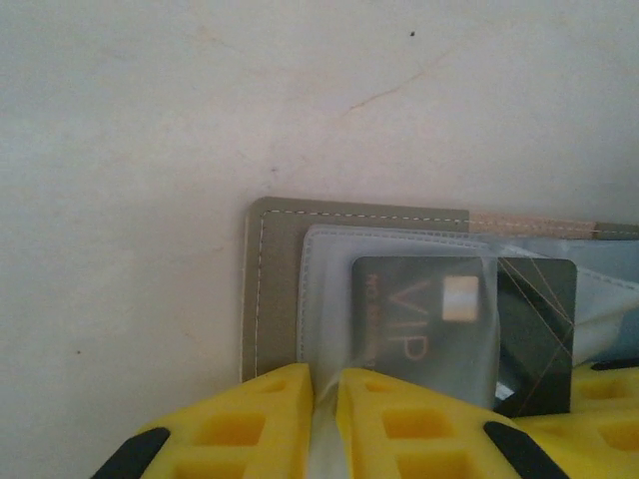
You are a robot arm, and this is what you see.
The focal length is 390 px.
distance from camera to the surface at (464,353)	3.7 inches
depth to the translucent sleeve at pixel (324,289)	3.5 inches
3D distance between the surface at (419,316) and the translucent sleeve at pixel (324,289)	0.9 inches
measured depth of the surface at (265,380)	3.2 inches
